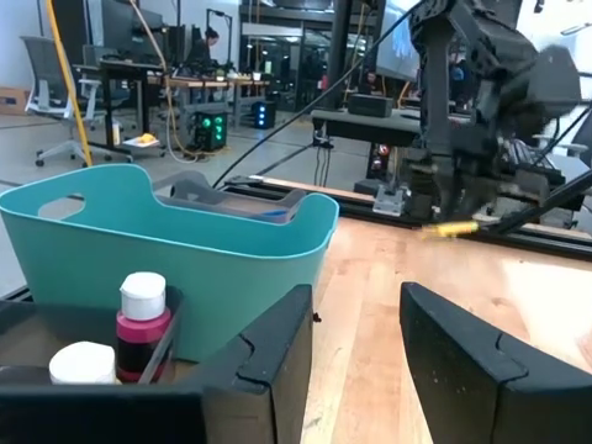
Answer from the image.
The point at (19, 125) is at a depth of 492 cm.
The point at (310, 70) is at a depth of 491 cm.
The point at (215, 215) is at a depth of 47 cm.
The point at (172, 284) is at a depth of 30 cm.
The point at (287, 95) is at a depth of 501 cm.
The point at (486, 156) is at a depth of 46 cm.
